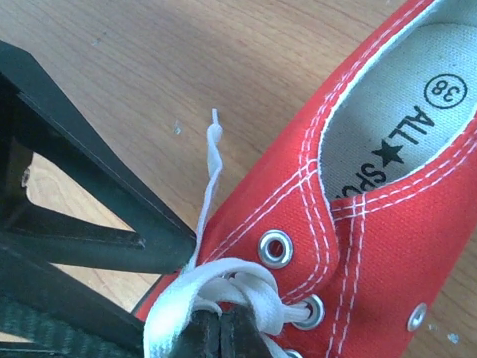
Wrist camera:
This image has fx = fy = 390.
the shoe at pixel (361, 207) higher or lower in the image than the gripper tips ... higher
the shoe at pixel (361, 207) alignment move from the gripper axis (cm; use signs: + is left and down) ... -3.4, -2.7
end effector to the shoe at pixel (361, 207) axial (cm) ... 1.3
